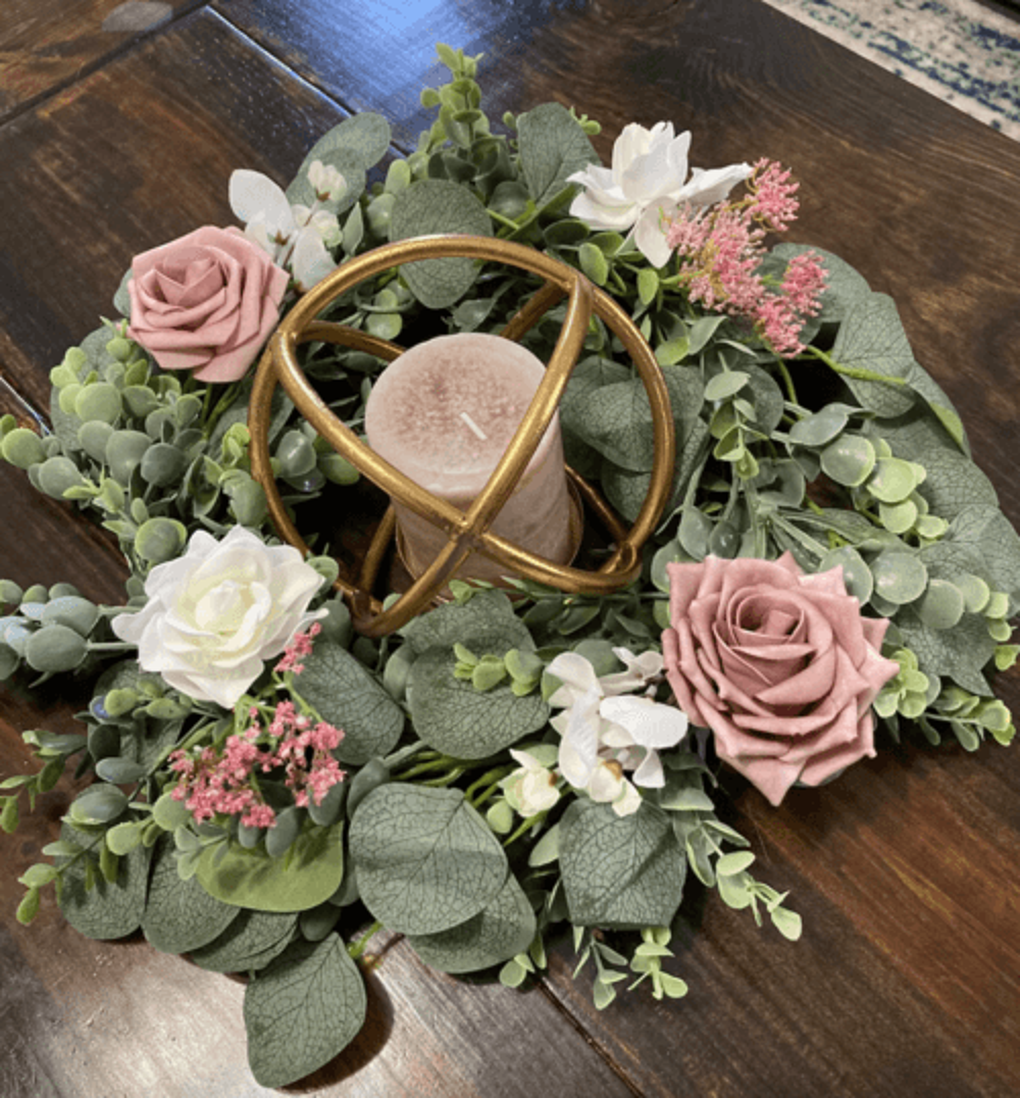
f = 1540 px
What's the depth to the pink astilbe sprig at (741, 256)? Answer in a sentence.
It's 68.0 cm away.
how long the blush pillar candle in real life
Answer in a sentence.
It's about 10.0 cm long.
Any idea how far the pink astilbe sprig at (741, 256) is from the dusty rose rose at (774, 668)? Answer in a sentence.
That's roughly 22.0 cm.
will need to grip the white rose at (221, 613), how wide is it
Answer in a sentence.
That'd be about 7.1 cm.
Tell me if the blush pillar candle would slide into a 2.6 cm opening without touching the sides. (Y/N)
N
How far away does the white rose at (221, 613) sit from the point where this was shot? Answer in a sentence.
It's about 56.1 cm away.
